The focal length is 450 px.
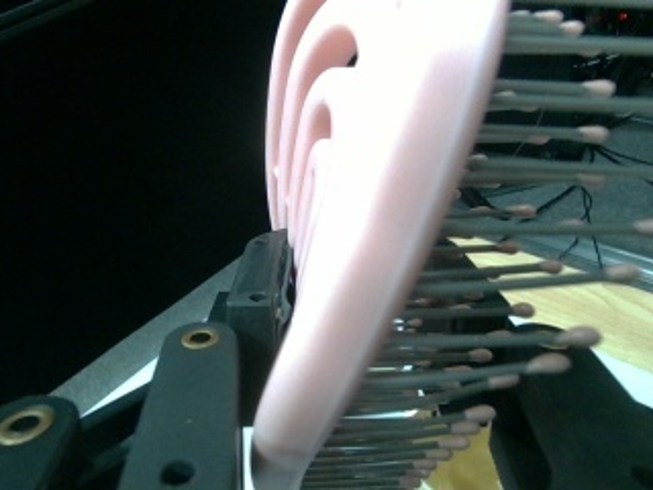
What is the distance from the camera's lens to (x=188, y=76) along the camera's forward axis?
1008 mm

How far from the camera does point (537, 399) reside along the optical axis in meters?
0.062

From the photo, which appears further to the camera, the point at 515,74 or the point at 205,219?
the point at 515,74

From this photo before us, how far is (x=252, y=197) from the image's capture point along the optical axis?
1.265 m

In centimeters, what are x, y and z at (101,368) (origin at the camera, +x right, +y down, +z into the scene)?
(-61.6, 33.7, 117.6)

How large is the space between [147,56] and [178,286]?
0.595m

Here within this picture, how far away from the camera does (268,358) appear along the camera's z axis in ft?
0.250

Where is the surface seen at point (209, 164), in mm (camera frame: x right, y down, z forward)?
(-302, -207, 1127)

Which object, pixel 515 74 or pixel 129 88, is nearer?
pixel 129 88

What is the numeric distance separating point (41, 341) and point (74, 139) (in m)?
0.486

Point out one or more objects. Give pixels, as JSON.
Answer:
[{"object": "pink paddle", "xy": [362, 266]}]

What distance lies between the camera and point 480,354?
7.2cm

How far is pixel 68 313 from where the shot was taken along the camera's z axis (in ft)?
3.362

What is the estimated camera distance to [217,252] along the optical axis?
1256 mm

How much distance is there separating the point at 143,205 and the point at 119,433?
42.30 inches

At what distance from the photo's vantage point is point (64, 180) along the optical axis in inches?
35.64

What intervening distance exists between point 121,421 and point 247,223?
4.101 feet

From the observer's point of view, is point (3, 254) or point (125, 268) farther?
point (125, 268)
